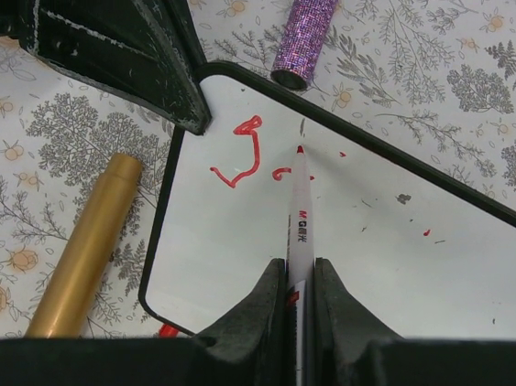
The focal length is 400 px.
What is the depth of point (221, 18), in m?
0.382
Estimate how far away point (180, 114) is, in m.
0.186
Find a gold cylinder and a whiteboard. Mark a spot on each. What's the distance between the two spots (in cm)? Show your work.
Gold cylinder: at (76, 279), depth ≈ 29.6 cm
Whiteboard: at (451, 274), depth ≈ 21.3 cm
Difference in the image plane ≈ 25.1 cm
Depth difference = 29.6 - 21.3 = 8.3 cm
Straight-line distance = √(difference in the image plane² + depth difference²) = √(25.1² + 8.3²) = 26.4 cm
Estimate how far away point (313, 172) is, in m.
0.195
